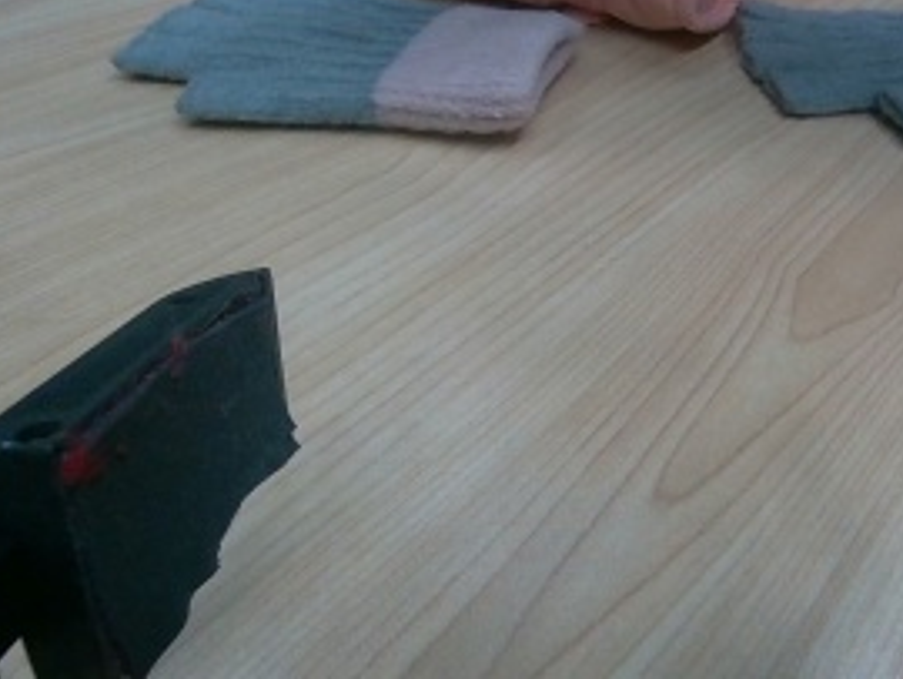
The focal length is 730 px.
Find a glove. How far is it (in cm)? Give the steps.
Location: (336, 55)
Endpoints: (125, 47), (560, 67)
Apparent span = sqrt((560 - 125)**2 + (67 - 47)**2) = 435 px
Actual span ~ 15.8 cm
Depth = focal length * actual span / apparent span = 730 * 15.8 / 435 = 26.5 cm
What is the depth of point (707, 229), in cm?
20.8
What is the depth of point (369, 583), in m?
0.13
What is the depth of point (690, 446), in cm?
15.1
